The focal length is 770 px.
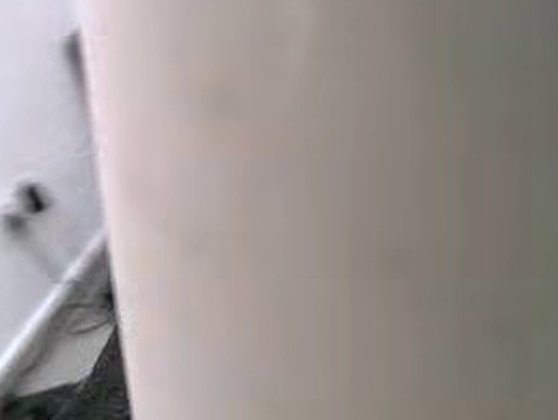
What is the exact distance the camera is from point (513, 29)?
0.131 feet

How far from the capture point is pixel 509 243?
0.042 meters

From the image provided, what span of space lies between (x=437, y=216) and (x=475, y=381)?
0.034 ft

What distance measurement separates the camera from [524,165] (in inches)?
1.62

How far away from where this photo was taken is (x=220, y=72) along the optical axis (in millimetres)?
42

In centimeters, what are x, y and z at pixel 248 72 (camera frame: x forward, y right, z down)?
(4.2, -0.2, -0.8)

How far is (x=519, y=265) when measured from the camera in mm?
42

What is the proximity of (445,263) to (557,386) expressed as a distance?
0.40 inches

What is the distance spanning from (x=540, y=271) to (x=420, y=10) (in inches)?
0.62

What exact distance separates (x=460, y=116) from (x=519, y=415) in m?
0.018

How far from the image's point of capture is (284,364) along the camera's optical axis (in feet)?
0.151

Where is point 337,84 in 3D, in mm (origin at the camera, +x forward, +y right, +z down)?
(41, 3, -7)

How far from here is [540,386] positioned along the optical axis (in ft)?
0.145

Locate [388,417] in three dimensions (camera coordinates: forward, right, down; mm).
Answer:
(46, 7, 13)

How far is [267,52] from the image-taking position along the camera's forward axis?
0.136 feet

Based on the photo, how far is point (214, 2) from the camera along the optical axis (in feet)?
0.137
